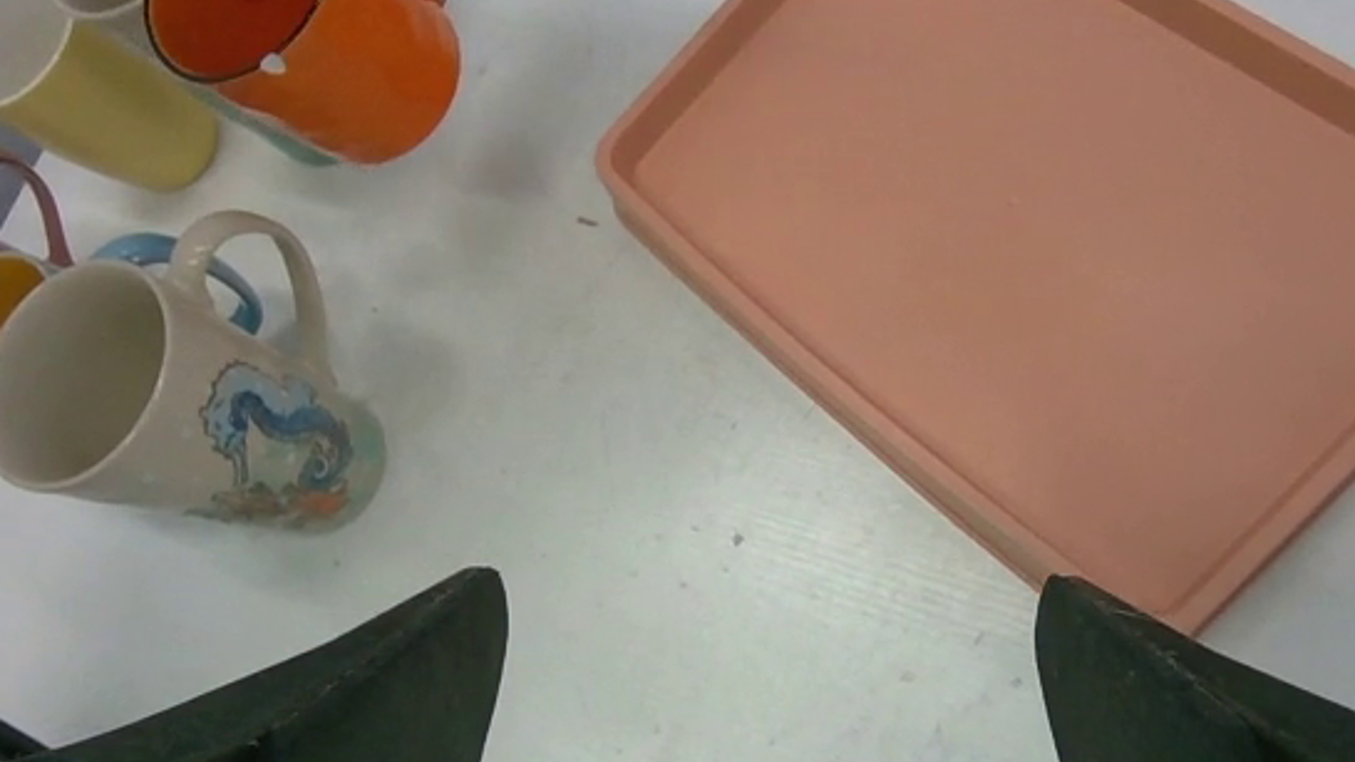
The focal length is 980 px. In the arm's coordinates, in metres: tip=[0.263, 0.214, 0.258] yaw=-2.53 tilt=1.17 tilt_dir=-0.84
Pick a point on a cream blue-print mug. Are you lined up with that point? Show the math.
Cream blue-print mug: pixel (174, 388)
Going straight down, the gripper lands at: (949, 694)
Offset right in the picture ~ -0.264 m
Offset up in the picture ~ 0.106 m
Picture right, in the arm's axes = (cos(yaw), sin(yaw)) = (cos(-2.53), sin(-2.53)) = (-0.819, -0.574)
Picture up, in the arm's axes = (-sin(yaw), cos(yaw)) = (0.574, -0.819)
Move = offset right * picture right + offset up * picture up = -0.264 * (-0.819, -0.574) + 0.106 * (0.574, -0.819) = (0.277, 0.065) m
Goal = tip + move = (0.263, 0.214) + (0.277, 0.065) = (0.540, 0.279) m
Distance to move = sqrt(0.277**2 + 0.065**2) = 0.285 m
Lined up (within 0.02 m)? 0.285 >= 0.02, so no
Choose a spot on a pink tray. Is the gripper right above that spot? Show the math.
Pink tray: pixel (1093, 227)
Going straight down, the gripper lands at: (949, 694)
Offset right in the picture ~ 0.071 m
Offset up in the picture ~ 0.190 m
Picture right, in the arm's axes = (cos(yaw), sin(yaw)) = (cos(-2.53), sin(-2.53)) = (-0.819, -0.574)
Picture up, in the arm's axes = (-sin(yaw), cos(yaw)) = (0.574, -0.819)
Move = offset right * picture right + offset up * picture up = 0.071 * (-0.819, -0.574) + 0.190 * (0.574, -0.819) = (0.051, -0.196) m
Goal = tip + move = (0.263, 0.214) + (0.051, -0.196) = (0.314, 0.018) m
Distance to move = sqrt(0.051**2 + (-0.196)**2) = 0.203 m
Lined up (within 0.02 m)? 0.203 >= 0.02, so no
